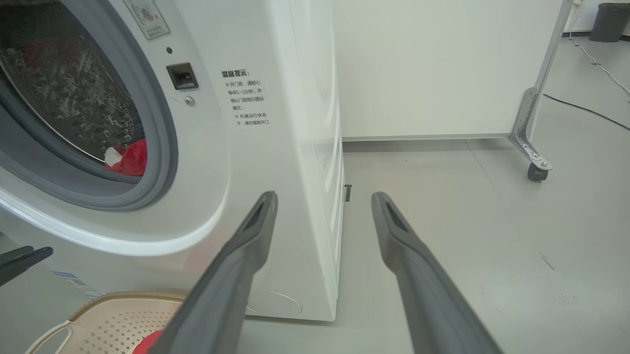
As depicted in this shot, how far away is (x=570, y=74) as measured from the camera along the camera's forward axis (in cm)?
133.5

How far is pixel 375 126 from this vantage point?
83.0cm

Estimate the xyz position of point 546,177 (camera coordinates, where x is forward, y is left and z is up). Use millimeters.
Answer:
(687, -678, 49)

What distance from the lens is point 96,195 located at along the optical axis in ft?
1.081

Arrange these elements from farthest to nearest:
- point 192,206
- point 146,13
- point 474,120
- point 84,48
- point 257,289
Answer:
point 474,120 > point 84,48 > point 257,289 > point 192,206 > point 146,13

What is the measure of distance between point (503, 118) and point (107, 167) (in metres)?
1.016

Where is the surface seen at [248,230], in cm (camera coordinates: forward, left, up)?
(8.7, 2.4, -1.3)

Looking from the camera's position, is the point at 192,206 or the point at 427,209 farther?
the point at 427,209

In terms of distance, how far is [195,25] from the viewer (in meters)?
0.165

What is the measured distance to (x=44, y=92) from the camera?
15.24 inches

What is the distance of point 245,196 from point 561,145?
1128 millimetres

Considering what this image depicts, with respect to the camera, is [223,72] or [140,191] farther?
[140,191]

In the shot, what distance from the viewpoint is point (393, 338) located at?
0.439 metres

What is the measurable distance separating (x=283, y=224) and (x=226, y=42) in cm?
18.9

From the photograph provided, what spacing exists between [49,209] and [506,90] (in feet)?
3.553

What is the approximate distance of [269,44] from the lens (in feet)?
0.555

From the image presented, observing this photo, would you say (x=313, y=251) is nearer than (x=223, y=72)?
No

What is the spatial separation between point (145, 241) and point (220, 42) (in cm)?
33.3

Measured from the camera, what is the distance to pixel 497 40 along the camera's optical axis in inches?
24.26

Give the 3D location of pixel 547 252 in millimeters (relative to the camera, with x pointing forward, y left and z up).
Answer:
(530, -529, -133)

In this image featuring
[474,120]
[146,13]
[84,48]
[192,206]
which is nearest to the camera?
[146,13]

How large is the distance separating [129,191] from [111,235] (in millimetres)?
129

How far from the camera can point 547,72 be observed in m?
0.646
